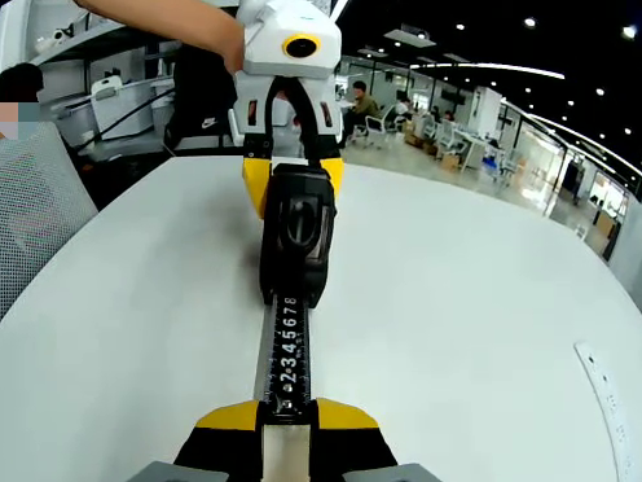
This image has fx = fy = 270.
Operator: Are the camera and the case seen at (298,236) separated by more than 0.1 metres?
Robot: yes
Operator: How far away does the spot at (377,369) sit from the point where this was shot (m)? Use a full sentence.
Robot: From where the picture was taken, the spot at (377,369) is about 0.154 metres away.
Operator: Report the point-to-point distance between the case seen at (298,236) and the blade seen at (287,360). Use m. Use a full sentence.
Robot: The actual distance between the case seen at (298,236) and the blade seen at (287,360) is close to 0.073 metres.
